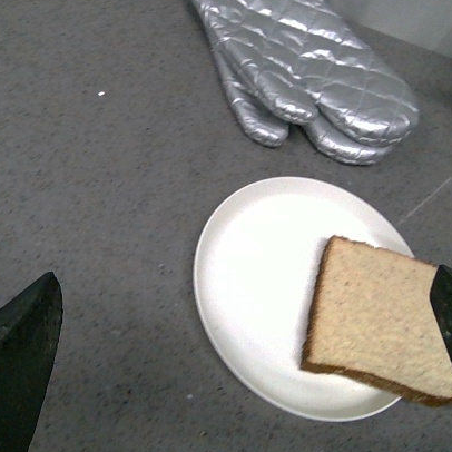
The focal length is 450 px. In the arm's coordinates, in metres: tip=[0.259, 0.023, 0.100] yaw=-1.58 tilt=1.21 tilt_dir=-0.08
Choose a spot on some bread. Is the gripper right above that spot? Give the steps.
Bread: at (372, 330)
Spot straight below the gripper: (140, 451)
Gap right in the image ~ 0.157 m
Gap up in the image ~ 0.080 m
Image right, in the arm's axes = (cos(yaw), sin(yaw)) = (cos(-1.58), sin(-1.58)) = (-0.009, -1.000)
Image up, in the arm's axes = (-sin(yaw), cos(yaw)) = (1.000, -0.009)
Move = gap right * image right + gap up * image up = 0.157 * (-0.009, -1.000) + 0.080 * (1.000, -0.009) = (0.079, -0.158) m
New position = tip + move = (0.259, 0.023) + (0.079, -0.158) = (0.338, -0.135) m
Length of the move = sqrt(0.079**2 + (-0.158)**2) = 0.177 m
Lined up (within 0.02 m)? 0.177 >= 0.02, so no
